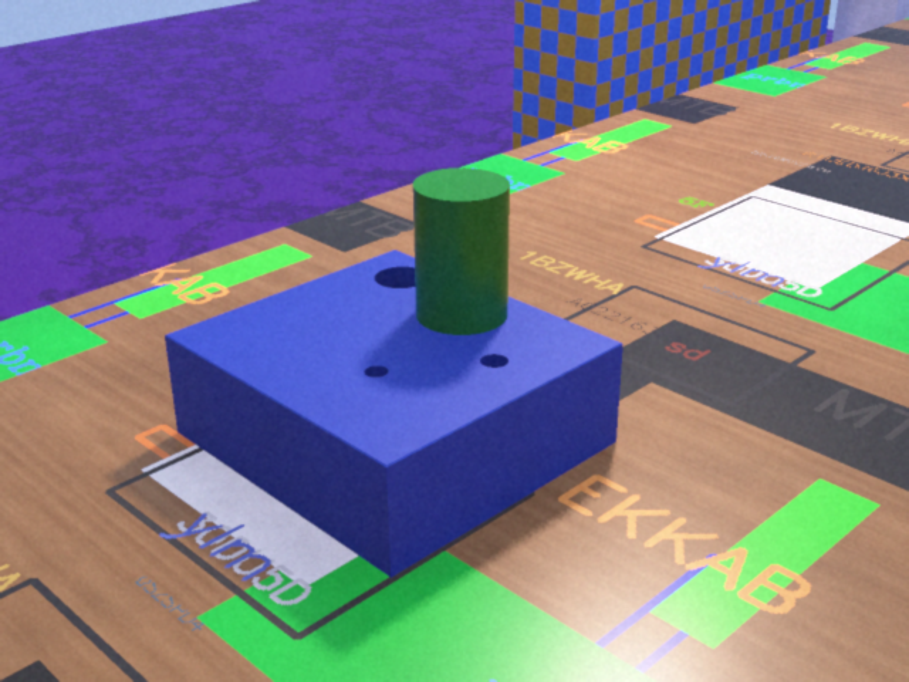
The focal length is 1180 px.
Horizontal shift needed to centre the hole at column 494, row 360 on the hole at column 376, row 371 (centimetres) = 4.3
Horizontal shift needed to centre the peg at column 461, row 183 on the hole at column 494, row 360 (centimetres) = 4.0
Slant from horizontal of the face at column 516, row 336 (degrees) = 0
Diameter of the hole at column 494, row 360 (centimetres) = 1.1
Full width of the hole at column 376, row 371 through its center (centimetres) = 0.9
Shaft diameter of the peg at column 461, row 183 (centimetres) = 3.6
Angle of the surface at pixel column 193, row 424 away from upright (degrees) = 0
